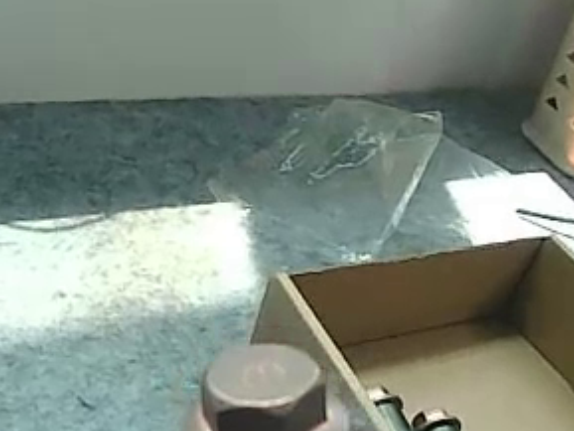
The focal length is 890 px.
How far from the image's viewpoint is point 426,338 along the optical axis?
0.410 meters

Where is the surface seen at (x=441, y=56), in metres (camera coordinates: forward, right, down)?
(0.624, 0.105, -0.107)

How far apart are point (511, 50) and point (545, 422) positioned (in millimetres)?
343

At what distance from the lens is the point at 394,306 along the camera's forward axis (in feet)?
1.283

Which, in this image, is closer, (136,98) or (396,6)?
(136,98)

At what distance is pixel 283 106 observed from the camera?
56.6 centimetres

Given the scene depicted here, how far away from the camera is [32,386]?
0.331 metres

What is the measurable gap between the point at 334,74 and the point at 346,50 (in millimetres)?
17

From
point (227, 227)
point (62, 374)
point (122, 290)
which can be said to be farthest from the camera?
point (227, 227)

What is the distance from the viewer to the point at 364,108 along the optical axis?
0.521 m

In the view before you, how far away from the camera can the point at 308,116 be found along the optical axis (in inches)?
21.52

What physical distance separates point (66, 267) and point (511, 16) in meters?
0.381

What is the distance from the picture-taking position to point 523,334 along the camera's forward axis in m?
0.428

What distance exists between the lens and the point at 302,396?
0.336ft

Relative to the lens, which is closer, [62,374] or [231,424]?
[231,424]

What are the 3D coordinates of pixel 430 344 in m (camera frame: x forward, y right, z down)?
(0.408, 0.066, 0.059)

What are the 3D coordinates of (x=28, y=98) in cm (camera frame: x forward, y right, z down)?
(49.6, -14.0, -6.3)

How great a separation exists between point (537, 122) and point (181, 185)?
271mm

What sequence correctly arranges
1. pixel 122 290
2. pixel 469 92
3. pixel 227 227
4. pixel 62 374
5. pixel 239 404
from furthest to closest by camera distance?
pixel 469 92 → pixel 227 227 → pixel 122 290 → pixel 62 374 → pixel 239 404

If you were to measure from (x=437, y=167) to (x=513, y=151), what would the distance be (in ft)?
0.245

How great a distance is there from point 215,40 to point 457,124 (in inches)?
7.03

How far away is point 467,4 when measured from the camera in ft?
1.987
